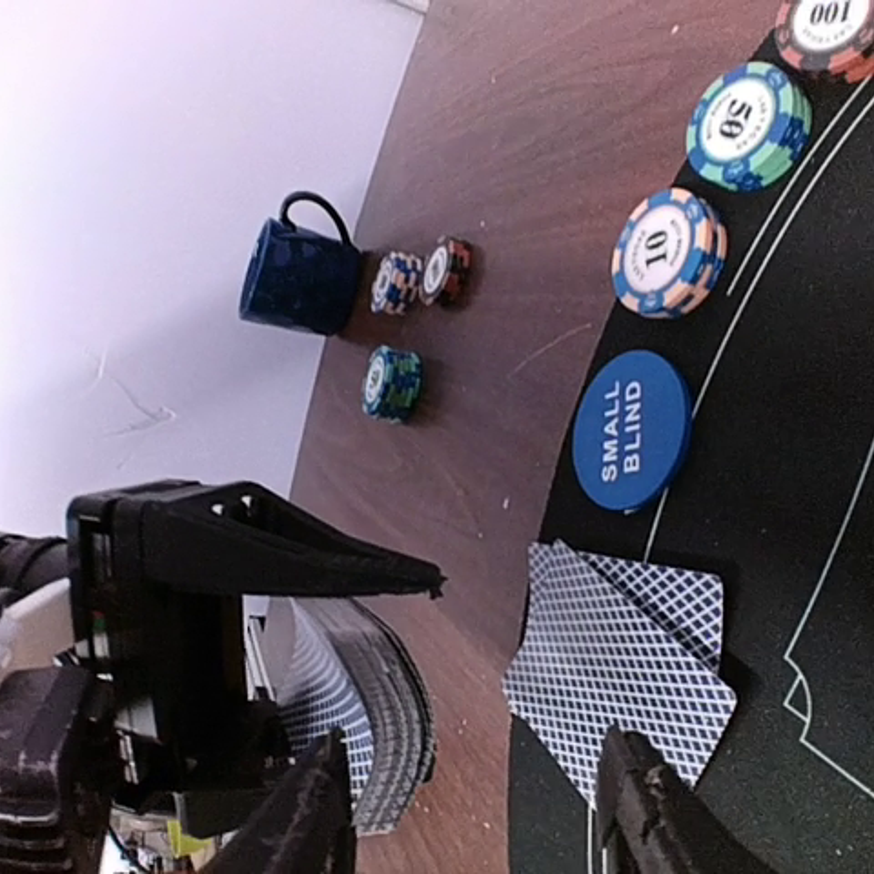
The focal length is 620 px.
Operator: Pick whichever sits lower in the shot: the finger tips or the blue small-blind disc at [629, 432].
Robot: the finger tips
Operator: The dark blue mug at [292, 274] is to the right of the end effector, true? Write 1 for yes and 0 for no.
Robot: 0
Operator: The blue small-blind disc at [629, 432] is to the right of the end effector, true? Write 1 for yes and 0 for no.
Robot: 1
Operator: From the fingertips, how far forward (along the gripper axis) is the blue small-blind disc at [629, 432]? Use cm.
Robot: 10.2
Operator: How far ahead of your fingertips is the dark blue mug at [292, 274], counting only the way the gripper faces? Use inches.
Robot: 16.2
